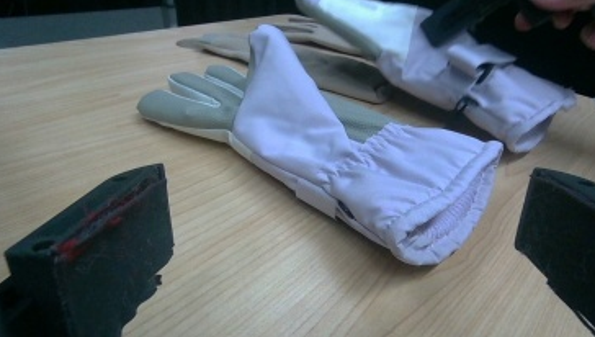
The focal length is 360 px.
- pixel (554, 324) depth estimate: 145 mm
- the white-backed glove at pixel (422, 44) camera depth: 290 mm
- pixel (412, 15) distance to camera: 307 mm
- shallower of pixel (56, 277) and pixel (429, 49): pixel (56, 277)
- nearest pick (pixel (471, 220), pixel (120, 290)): pixel (120, 290)
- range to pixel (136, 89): 328 mm
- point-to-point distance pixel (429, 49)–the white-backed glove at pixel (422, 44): 8 mm
